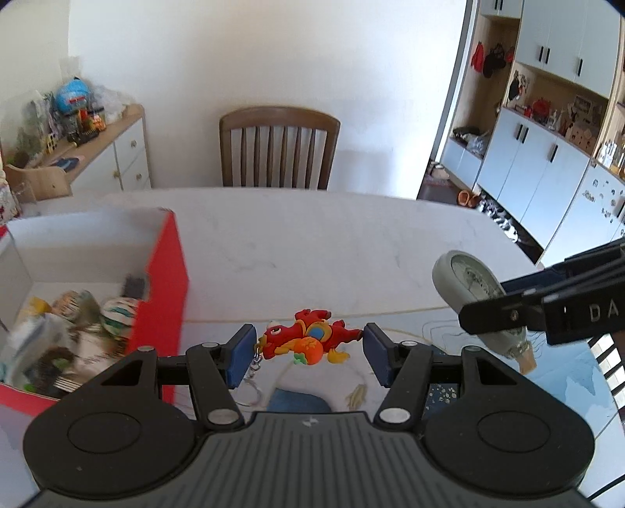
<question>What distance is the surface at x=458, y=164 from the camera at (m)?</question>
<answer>2.592 m</answer>
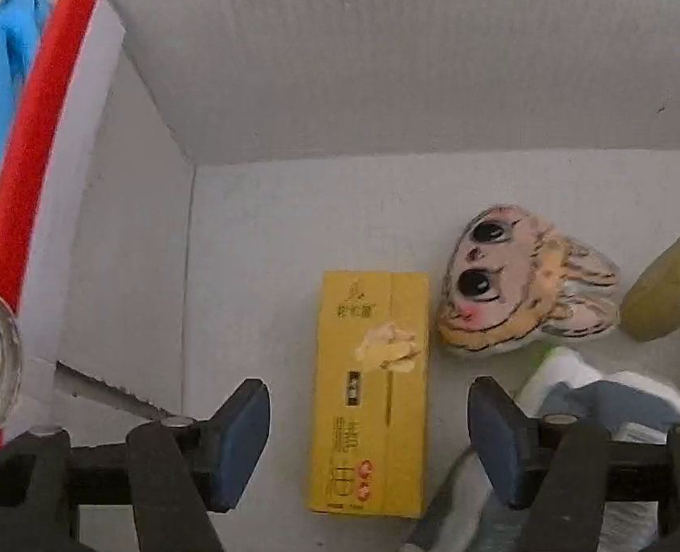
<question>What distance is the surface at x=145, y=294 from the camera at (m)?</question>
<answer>0.176 m</answer>
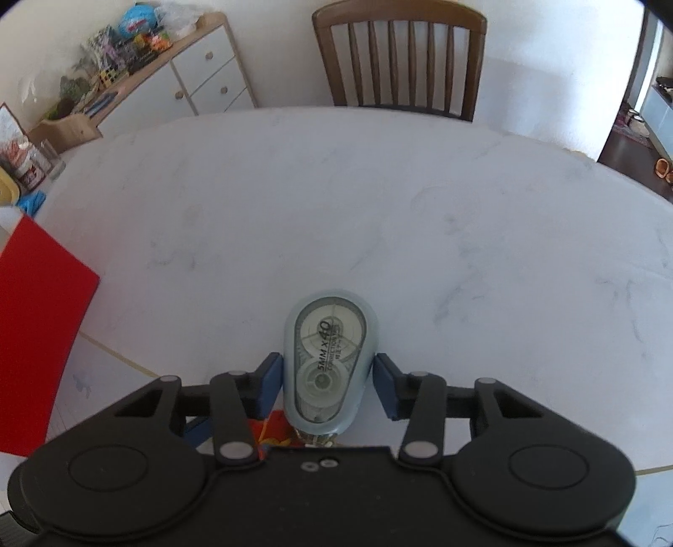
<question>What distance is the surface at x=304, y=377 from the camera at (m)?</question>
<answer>0.130 m</answer>
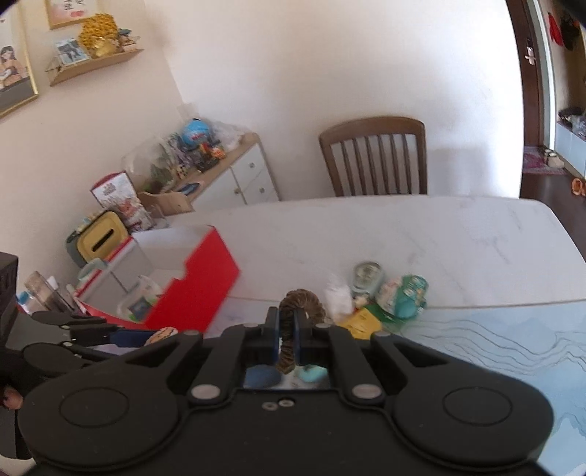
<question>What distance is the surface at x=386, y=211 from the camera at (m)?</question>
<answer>0.520 m</answer>
